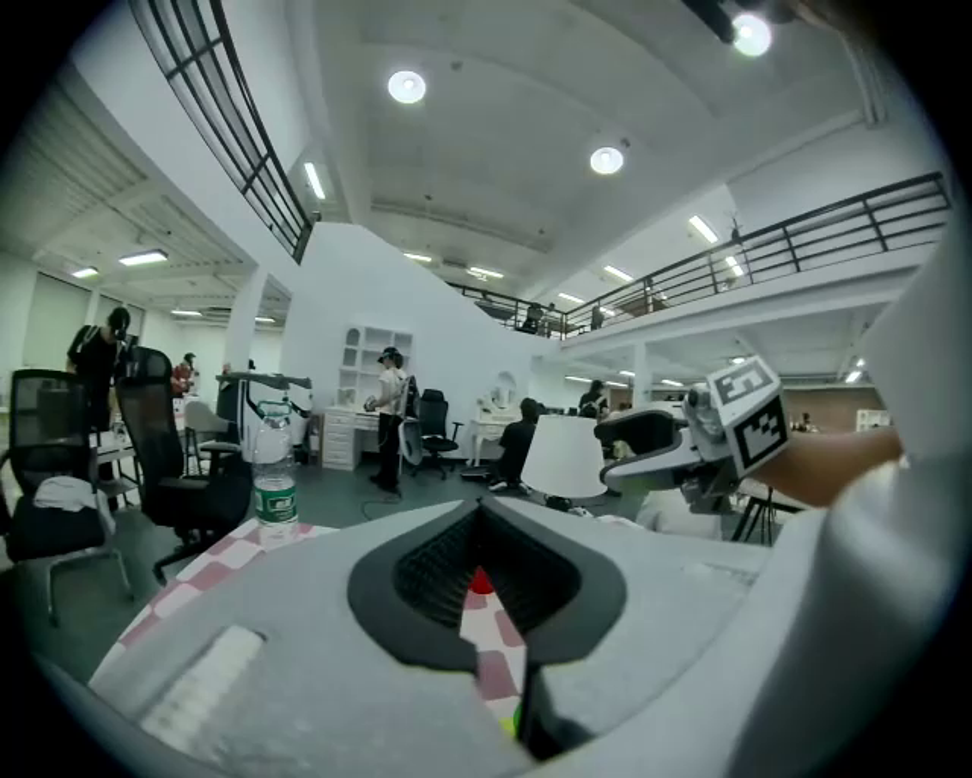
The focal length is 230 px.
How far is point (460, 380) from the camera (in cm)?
352.0
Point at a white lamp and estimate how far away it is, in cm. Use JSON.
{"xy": [565, 461], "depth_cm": 47.5}
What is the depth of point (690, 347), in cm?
307.6
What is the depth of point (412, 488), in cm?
242.4
